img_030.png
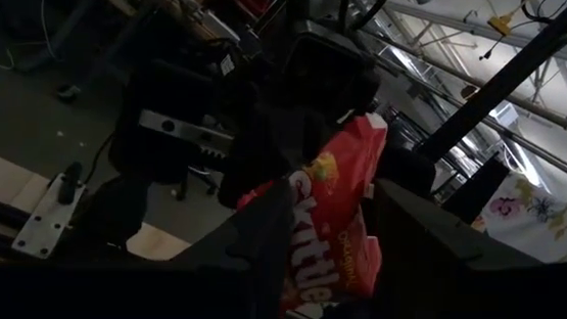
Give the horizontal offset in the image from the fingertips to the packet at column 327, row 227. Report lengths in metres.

left by 0.003 m

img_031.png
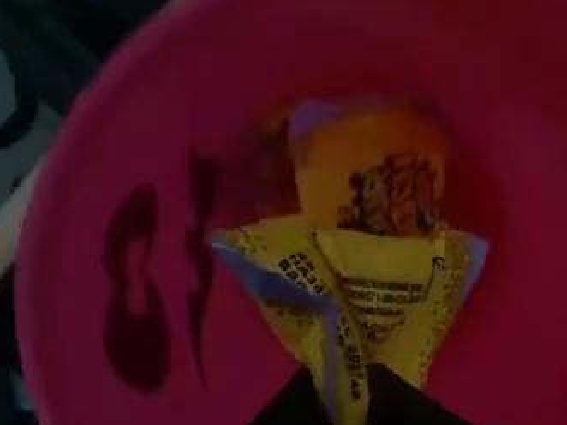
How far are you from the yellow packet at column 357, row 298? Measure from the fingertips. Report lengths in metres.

approximately 0.020 m

